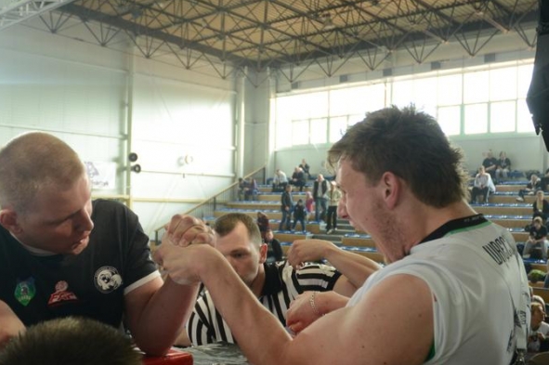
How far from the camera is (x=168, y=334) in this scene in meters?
1.77

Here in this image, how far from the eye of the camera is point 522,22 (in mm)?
18867

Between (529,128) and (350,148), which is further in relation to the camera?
(529,128)

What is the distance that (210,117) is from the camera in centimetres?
2336

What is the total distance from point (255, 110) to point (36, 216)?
23629 mm

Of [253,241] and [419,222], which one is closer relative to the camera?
[419,222]

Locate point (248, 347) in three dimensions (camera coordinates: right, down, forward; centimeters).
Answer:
(-6, 38, 130)

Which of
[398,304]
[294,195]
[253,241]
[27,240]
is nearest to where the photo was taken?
[398,304]

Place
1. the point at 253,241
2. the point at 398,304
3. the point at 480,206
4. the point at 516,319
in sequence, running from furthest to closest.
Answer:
1. the point at 480,206
2. the point at 253,241
3. the point at 516,319
4. the point at 398,304

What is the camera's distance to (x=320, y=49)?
21.9 m

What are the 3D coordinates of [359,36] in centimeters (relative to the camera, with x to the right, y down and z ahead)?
(295, -514, 2087)

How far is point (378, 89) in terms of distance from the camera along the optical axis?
2201 centimetres

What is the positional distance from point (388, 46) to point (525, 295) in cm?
1995

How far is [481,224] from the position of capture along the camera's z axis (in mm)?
1500

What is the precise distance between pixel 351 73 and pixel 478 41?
4668 mm

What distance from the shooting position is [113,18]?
19.0 meters

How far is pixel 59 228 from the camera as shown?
5.45ft

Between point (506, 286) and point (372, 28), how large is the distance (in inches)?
766

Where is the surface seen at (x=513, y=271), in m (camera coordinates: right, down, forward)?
(0.59, 0.22, 1.46)

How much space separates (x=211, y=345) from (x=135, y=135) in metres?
19.1

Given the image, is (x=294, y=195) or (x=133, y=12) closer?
(x=133, y=12)

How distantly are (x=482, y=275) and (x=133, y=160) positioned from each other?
19294mm

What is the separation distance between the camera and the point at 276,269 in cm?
344
